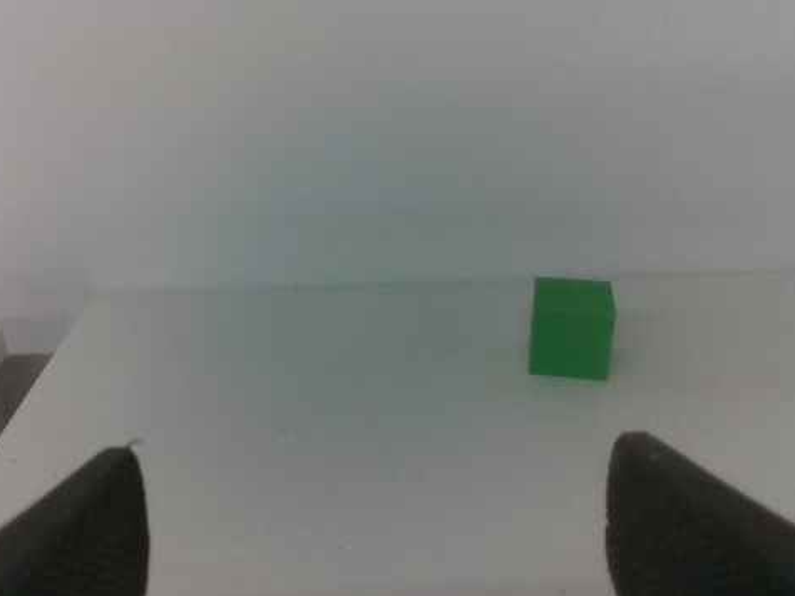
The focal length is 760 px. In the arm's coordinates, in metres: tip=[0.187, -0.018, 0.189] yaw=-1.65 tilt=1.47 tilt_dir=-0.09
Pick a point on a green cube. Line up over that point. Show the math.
Green cube: pixel (573, 325)
Going straight down, the gripper lands: below the image
Error right in the image ≈ 0.146 m
Error up in the image ≈ 0.344 m
Image right, in the arm's axes = (cos(yaw), sin(yaw)) = (cos(-1.65), sin(-1.65)) = (-0.079, -0.997)
Image up, in the arm's axes = (-sin(yaw), cos(yaw)) = (0.997, -0.079)
Move = error right × image right + error up × image up = 0.146 × (-0.079, -0.997) + 0.344 × (0.997, -0.079) = (0.331, -0.173) m
New position = tip + move = (0.187, -0.018) + (0.331, -0.173) = (0.518, -0.191) m
Length of the move = √(0.331² + (-0.173)²) = 0.373 m
Lined up already (within 0.02 m)? 0.373 ≥ 0.02, so no
